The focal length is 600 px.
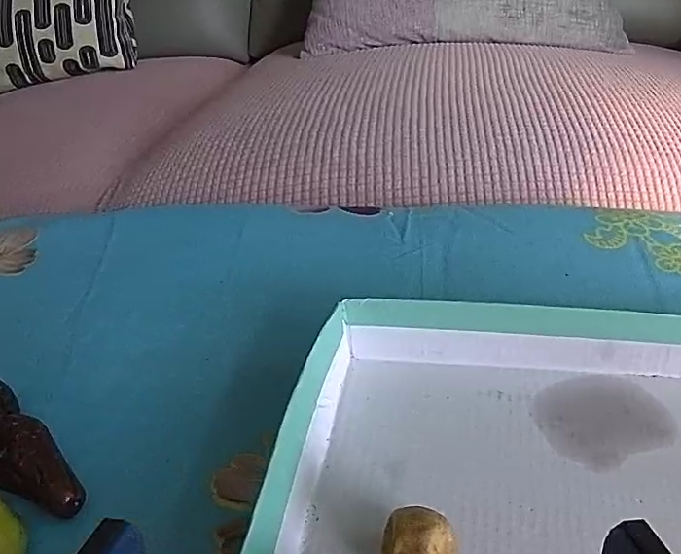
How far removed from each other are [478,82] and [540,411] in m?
0.394

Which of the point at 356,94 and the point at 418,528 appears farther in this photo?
the point at 356,94

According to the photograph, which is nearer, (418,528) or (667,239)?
(418,528)

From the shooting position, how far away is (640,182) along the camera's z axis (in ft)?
1.304

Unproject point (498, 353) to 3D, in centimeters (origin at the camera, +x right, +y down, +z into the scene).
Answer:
(6.6, 3.1, 24.2)

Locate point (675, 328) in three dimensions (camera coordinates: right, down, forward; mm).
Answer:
(140, 18, 220)

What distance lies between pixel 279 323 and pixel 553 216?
0.584 ft

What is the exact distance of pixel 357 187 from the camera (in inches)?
16.72

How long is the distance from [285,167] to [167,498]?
29.5 cm

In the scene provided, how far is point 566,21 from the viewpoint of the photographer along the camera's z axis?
2.081 ft

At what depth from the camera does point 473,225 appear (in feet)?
1.114

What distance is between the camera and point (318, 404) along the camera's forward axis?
0.219 metres

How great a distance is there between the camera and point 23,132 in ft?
2.023

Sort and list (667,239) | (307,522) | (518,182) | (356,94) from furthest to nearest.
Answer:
(356,94)
(518,182)
(667,239)
(307,522)

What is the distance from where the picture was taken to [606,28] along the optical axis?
0.636 meters

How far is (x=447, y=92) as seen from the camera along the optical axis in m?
0.520

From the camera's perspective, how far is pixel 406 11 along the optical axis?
0.662 meters

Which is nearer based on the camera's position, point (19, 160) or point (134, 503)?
point (134, 503)

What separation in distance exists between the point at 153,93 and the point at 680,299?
656 millimetres

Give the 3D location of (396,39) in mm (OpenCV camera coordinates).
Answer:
(64, -288, 677)

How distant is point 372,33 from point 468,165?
0.338 m

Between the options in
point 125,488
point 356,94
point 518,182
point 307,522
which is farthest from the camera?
point 356,94

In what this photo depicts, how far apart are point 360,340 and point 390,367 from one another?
0.68 inches
